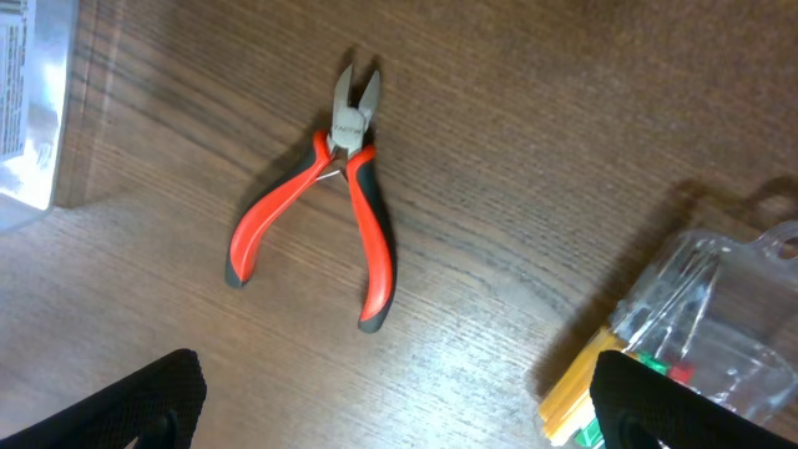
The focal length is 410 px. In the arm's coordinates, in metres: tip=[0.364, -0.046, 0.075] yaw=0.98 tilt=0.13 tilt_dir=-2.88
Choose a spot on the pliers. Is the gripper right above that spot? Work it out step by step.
Pliers: pixel (337, 142)
Where the gripper would land: (415, 237)
Error right in the picture ≈ -0.029 m
Error up in the picture ≈ 0.042 m
Picture right, in the arm's axes = (cos(yaw), sin(yaw)) = (cos(0.98), sin(0.98)) = (0.557, 0.830)
Picture up, in the arm's axes = (-sin(yaw), cos(yaw)) = (-0.830, 0.557)
Move = error right × picture right + error up × picture up = -0.029 × (0.557, 0.830) + 0.042 × (-0.830, 0.557) = (-0.051, -0.001) m
Goal = tip + move = (0.364, -0.046) + (-0.051, -0.001) = (0.313, -0.047) m
Length of the move = √((-0.051)² + (-0.001)²) = 0.051 m
Lined up (within 0.02 m)? 0.051 ≥ 0.02, so no
